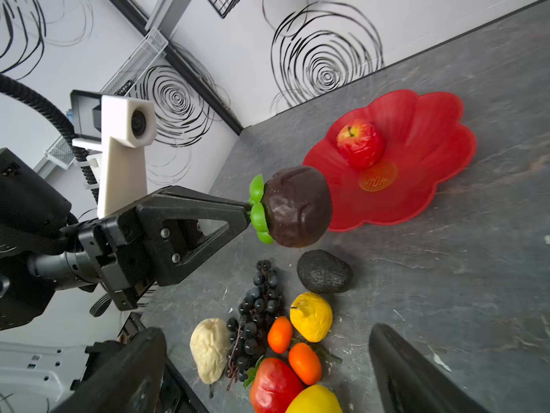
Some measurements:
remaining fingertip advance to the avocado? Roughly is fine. 169 mm
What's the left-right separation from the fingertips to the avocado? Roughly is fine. 78 mm to the right
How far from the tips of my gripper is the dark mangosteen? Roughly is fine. 81 mm
